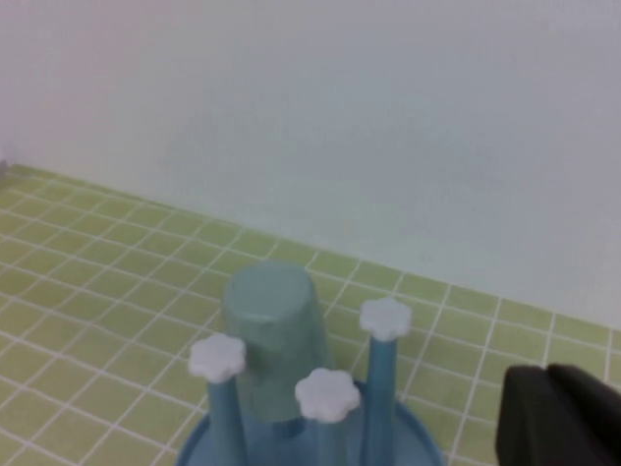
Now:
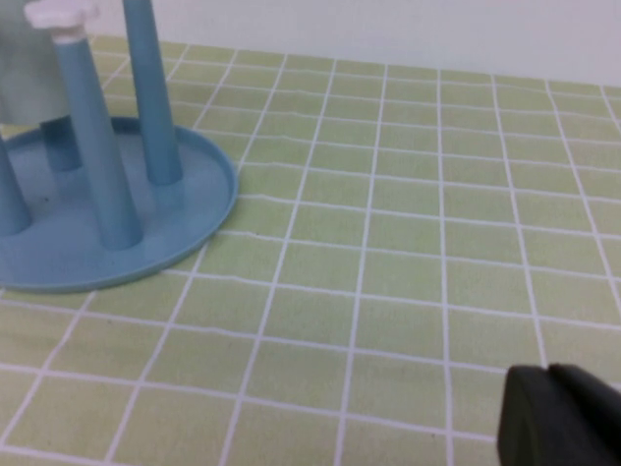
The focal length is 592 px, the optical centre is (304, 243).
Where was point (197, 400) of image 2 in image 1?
out of view
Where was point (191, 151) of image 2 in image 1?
[401, 430]
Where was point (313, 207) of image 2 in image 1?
out of view
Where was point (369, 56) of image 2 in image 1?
[592, 316]
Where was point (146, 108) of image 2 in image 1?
[373, 419]
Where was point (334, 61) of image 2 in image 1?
[552, 315]
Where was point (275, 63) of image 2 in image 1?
[488, 312]
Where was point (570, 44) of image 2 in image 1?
out of view
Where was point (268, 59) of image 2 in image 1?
[481, 303]
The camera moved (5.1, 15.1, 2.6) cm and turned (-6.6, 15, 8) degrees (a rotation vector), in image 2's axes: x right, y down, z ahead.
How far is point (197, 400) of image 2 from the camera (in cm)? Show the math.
Match in image 1: out of view, so can't triangulate
Depth by eye ≈ 27.9 cm
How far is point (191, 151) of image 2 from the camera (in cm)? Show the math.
Match in image 1: (401, 430)
Lens distortion: small
Corrected for the turn = (401, 430) rotated by (6.6, -15, -8) degrees = (264, 351)
Parallax in y = 351 - 151 = 200 px
Pixels from centre = 351 - 243 = 108 px
Depth = (focal length × move down - pixels from centre × move ahead) / parallax = (592 × 15.1 - 108 × 2.6) / 200 = (8939.2 - 280.8) / 200 = 8658.4 / 200 = 43.3 cm
